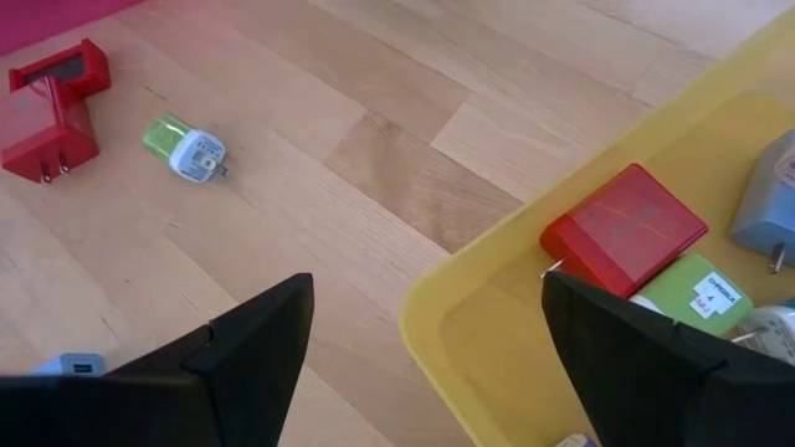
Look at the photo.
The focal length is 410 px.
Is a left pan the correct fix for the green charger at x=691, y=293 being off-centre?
No
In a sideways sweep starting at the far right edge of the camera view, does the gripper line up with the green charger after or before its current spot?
Before
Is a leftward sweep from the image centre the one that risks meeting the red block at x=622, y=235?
No
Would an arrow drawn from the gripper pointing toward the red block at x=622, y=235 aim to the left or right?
Right
